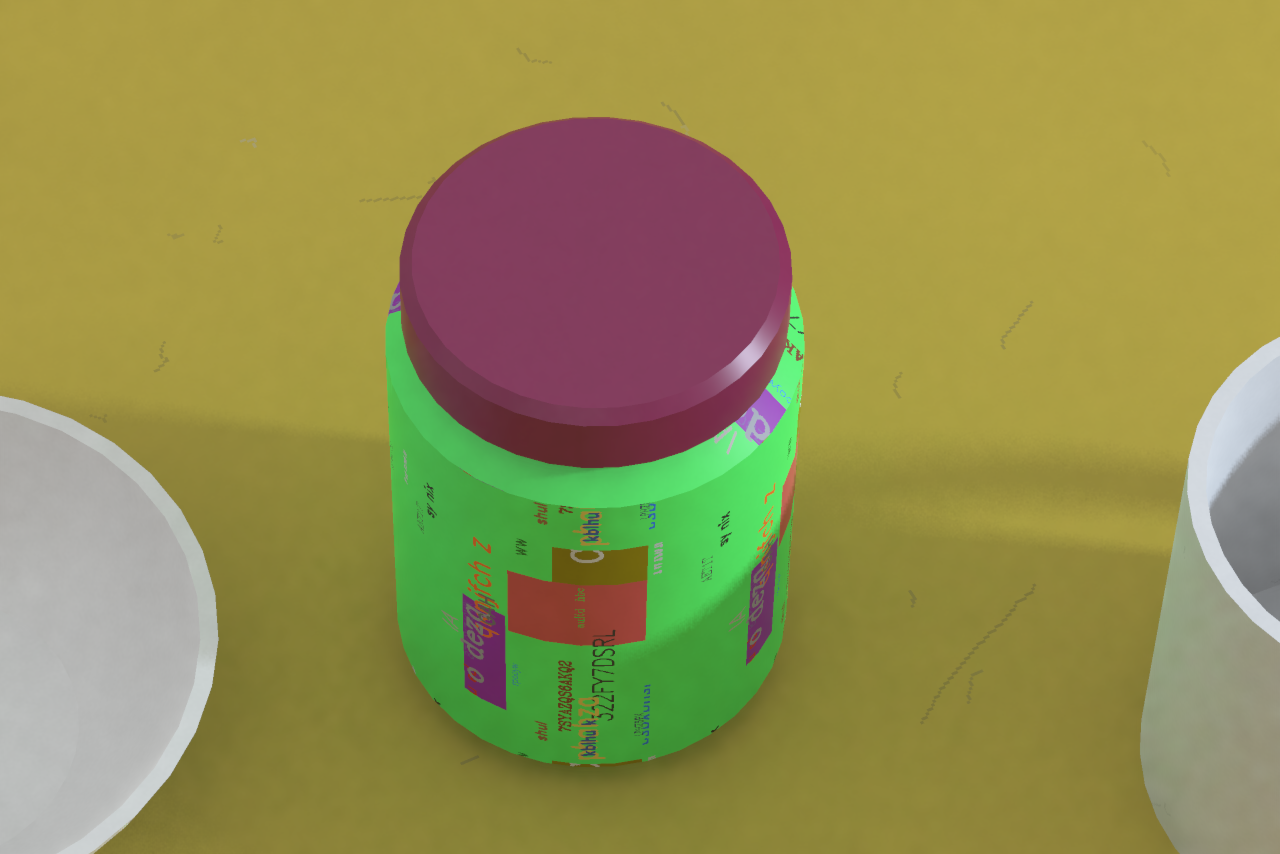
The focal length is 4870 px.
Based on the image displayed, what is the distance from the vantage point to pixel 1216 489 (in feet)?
2.63

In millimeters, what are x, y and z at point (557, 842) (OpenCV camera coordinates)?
(-14, 70, 821)

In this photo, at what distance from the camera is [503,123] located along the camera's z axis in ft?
3.00

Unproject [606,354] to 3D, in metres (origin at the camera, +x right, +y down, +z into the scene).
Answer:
(-0.005, -0.011, 0.754)

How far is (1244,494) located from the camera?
817 millimetres

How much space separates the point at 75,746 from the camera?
0.83 metres

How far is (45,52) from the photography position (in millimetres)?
922

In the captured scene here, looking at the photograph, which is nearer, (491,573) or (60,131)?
(491,573)

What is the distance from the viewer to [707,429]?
2.489ft

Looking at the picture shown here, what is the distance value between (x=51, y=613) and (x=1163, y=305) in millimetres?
211

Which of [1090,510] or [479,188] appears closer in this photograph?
[479,188]

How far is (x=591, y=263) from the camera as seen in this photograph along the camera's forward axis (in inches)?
30.12

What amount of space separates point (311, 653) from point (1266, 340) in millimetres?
185

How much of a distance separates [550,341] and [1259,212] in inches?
7.80

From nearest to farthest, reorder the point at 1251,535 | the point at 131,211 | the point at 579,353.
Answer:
the point at 579,353
the point at 1251,535
the point at 131,211

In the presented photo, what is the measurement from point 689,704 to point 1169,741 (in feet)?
0.26

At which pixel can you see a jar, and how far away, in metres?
(593, 440), 0.752 metres

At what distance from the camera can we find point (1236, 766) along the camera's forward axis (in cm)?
78.7
